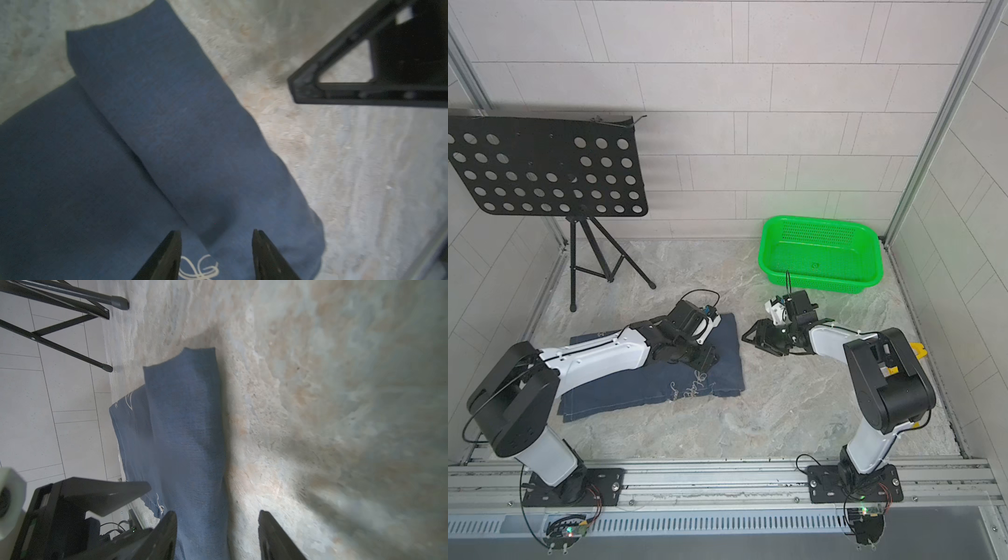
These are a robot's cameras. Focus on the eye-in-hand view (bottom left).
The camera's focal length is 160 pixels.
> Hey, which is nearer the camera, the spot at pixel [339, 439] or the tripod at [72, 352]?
That's the spot at pixel [339, 439].
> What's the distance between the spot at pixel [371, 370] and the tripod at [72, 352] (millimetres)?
~595 millimetres
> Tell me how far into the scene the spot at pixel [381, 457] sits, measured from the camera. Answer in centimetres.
Somewhere near 7.1 centimetres.
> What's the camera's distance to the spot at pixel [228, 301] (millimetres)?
Maybe 124 millimetres.
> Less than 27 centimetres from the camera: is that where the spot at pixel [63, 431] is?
No
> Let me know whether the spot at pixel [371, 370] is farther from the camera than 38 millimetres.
Yes
